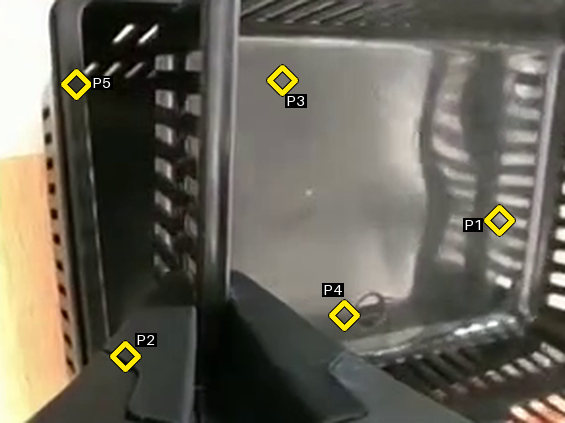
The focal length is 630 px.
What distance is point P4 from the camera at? Approx. 210 millimetres
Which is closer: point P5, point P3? Point P5
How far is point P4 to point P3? Approx. 77 millimetres
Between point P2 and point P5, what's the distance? Approx. 75 millimetres
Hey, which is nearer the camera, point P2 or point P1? Point P2
